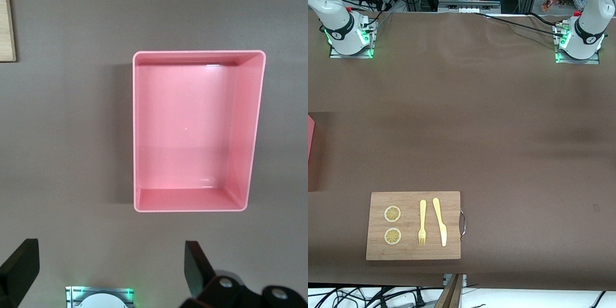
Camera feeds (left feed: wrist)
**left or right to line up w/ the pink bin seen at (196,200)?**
Right, no doubt.

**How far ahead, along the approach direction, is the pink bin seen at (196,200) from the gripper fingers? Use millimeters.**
The pink bin seen at (196,200): 388mm.

